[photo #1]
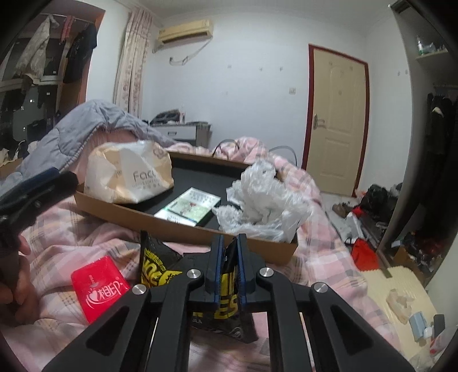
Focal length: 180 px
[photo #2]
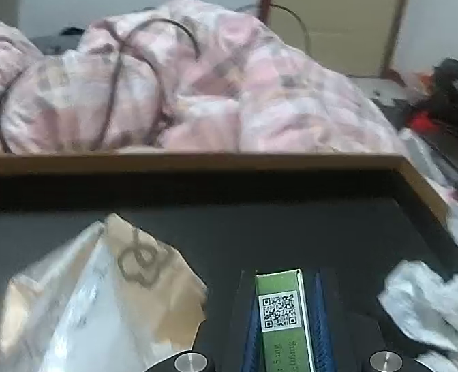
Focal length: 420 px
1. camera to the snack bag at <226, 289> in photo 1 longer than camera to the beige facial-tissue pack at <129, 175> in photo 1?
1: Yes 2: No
2
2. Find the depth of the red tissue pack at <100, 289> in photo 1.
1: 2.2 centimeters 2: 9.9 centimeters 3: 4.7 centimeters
2
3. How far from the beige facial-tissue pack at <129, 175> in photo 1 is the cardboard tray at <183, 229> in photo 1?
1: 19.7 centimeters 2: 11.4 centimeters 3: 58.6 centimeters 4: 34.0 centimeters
2
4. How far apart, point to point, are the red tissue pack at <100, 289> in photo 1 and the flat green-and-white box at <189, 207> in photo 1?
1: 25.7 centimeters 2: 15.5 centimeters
2
